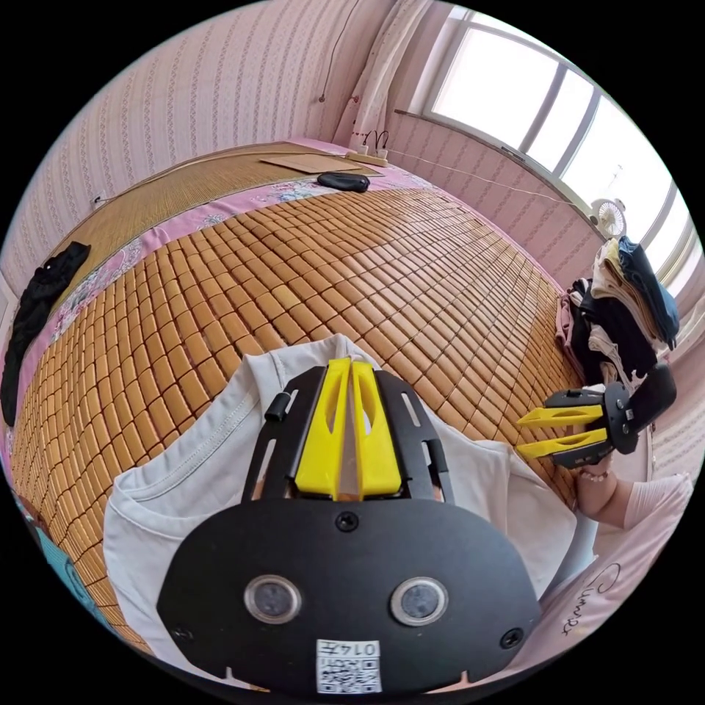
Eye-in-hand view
**How far away from the viewer does pixel (201,477) sit? Tell me briefly.**
About 10 cm from the camera.

**How far is pixel (241,418) from pixel (290,360)? Tell me briefly.**
Best guess: 5 cm.

**What's the spatial distance between pixel (191,499) and pixel (241,422)? Tell me briefly.**
My estimate is 7 cm.

